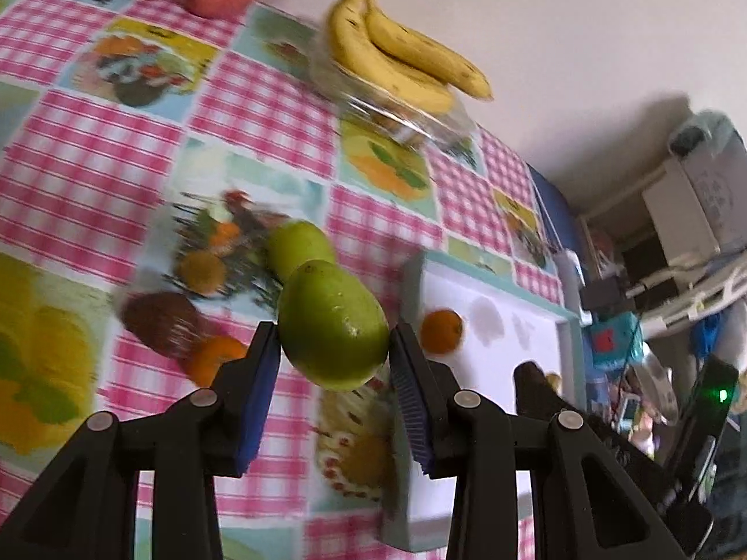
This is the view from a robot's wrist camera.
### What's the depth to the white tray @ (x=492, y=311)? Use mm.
327 millimetres.

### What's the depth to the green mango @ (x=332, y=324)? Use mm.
104 millimetres.

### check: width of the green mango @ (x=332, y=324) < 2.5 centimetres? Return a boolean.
False

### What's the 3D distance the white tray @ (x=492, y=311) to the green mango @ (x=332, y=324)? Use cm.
28 centimetres.

